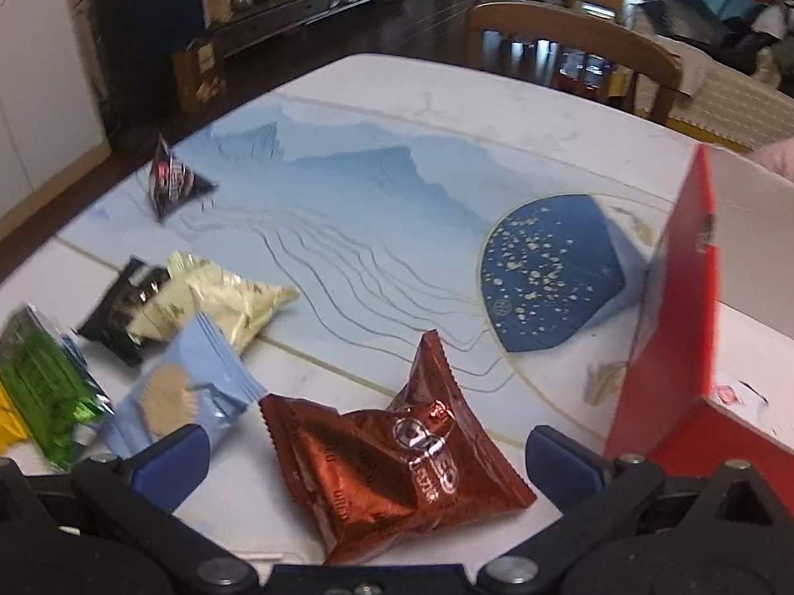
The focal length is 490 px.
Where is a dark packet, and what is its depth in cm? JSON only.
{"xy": [140, 281], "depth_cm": 26.6}
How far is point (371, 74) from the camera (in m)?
0.546
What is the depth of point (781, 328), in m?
0.268
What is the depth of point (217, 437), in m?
0.207
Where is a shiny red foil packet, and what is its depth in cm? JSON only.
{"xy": [418, 465], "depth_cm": 17.1}
